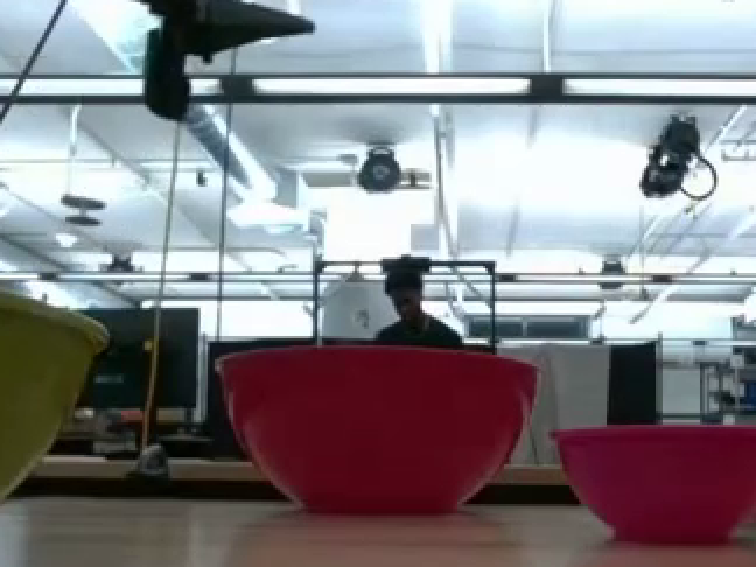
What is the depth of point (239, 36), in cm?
49.4
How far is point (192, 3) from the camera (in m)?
0.492
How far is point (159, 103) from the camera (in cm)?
50.6
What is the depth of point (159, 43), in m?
0.502
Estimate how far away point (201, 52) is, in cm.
49.8
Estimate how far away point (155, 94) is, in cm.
50.3
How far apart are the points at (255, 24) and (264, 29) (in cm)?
0.6
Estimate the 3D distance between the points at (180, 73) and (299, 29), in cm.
8.5
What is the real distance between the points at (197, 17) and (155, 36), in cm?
4.2
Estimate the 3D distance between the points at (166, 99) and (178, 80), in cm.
1.6
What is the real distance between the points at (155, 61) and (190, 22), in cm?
3.4
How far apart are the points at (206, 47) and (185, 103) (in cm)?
4.2
